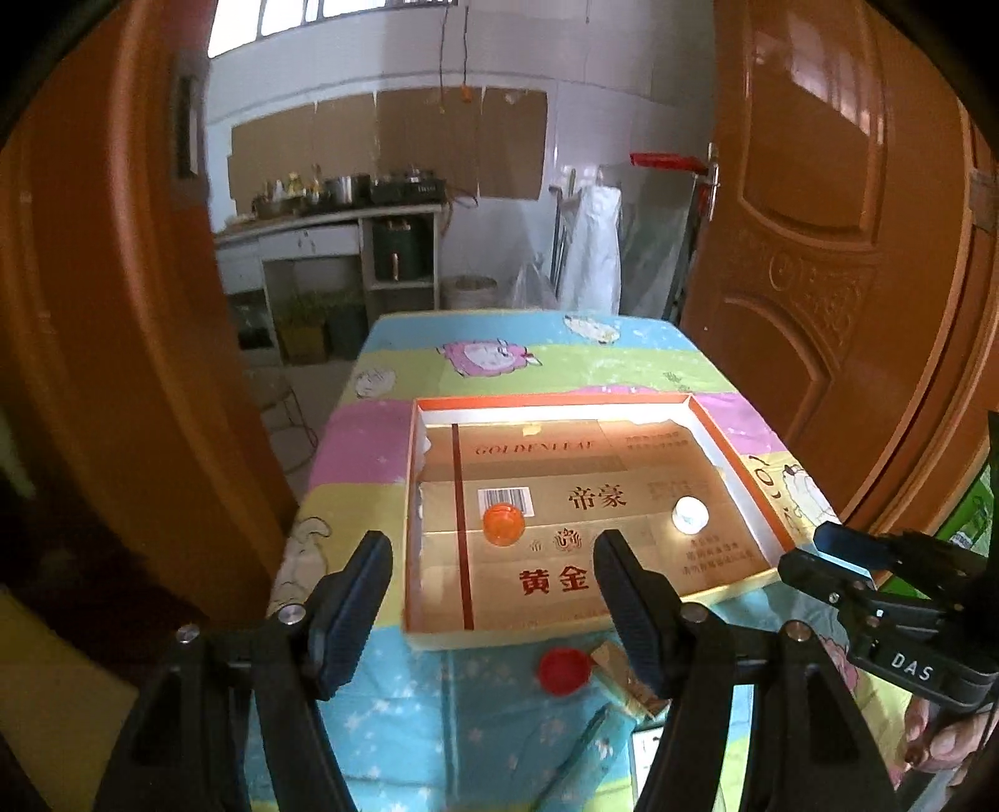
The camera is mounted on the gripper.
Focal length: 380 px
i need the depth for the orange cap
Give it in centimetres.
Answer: About 26.7 cm.
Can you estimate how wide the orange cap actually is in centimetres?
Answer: About 3.0 cm.
